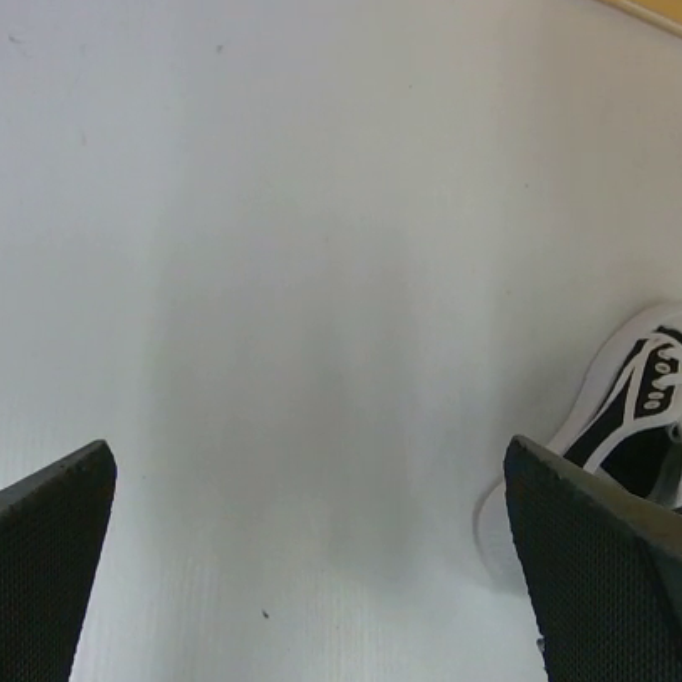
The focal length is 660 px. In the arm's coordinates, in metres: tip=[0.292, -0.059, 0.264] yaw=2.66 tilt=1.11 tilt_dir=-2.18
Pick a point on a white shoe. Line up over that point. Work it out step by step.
White shoe: at (654, 396)
Where the gripper would land: (202, 491)
Gap right in the image ≈ 0.264 m
Gap up in the image ≈ 0.054 m
Image right, in the arm's axes = (cos(yaw), sin(yaw)) = (cos(2.66), sin(2.66)) = (-0.886, 0.463)
Image up, in the arm's axes = (-sin(yaw), cos(yaw)) = (-0.463, -0.886)
Move = gap right × image right + gap up × image up = 0.264 × (-0.886, 0.463) + 0.054 × (-0.463, -0.886) = (-0.259, 0.074) m
Target = tip + move = (0.292, -0.059) + (-0.259, 0.074) = (0.033, 0.015) m
Length of the move = √((-0.259)² + 0.074²) = 0.269 m
Lined up to begin with (within 0.02 m)? 0.269 ≥ 0.02, so no
